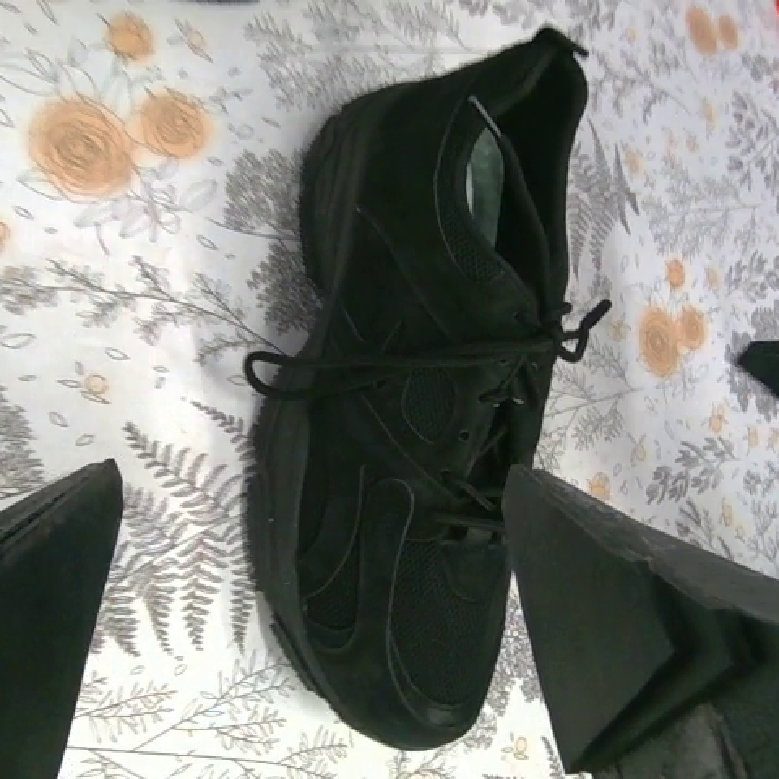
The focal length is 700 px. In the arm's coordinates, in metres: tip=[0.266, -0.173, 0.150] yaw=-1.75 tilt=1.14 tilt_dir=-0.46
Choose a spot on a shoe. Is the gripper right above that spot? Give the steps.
Shoe: at (403, 406)
Spot straight below the gripper: (129, 504)
Offset right in the image ~ 0.073 m
Offset up in the image ~ 0.034 m
Image right, in the arm's axes = (cos(yaw), sin(yaw)) = (cos(-1.75), sin(-1.75)) = (-0.178, -0.984)
Image up, in the arm's axes = (-sin(yaw), cos(yaw)) = (0.984, -0.178)
Move = offset right * image right + offset up * image up = 0.073 * (-0.178, -0.984) + 0.034 * (0.984, -0.178) = (0.020, -0.078) m
Target = tip + move = (0.266, -0.173) + (0.020, -0.078) = (0.286, -0.251) m
Length of the move = sqrt(0.020**2 + (-0.078)**2) = 0.081 m
Lined up (within 0.02 m)? 0.081 >= 0.02, so no
